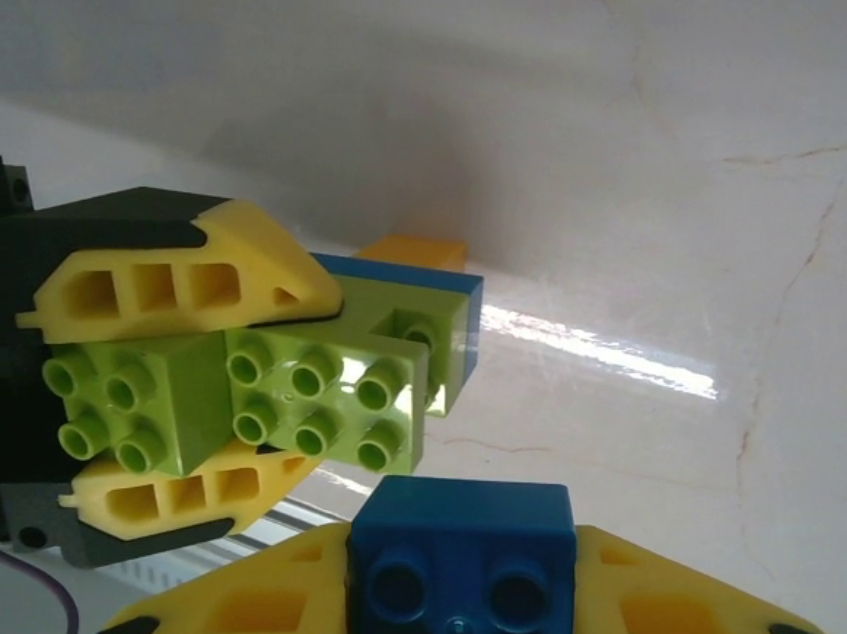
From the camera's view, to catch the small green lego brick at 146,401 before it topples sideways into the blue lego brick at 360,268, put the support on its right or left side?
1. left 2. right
2
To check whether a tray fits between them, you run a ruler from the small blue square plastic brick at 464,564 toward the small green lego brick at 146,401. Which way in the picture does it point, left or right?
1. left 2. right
1
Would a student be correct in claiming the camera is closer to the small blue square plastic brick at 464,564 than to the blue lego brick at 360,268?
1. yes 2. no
1
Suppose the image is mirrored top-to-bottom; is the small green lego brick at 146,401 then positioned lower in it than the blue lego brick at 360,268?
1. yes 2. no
2
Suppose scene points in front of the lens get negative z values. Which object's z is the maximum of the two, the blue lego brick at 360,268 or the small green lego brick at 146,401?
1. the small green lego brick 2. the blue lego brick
1
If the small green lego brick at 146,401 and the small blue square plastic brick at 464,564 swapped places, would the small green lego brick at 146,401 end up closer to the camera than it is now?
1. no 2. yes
2
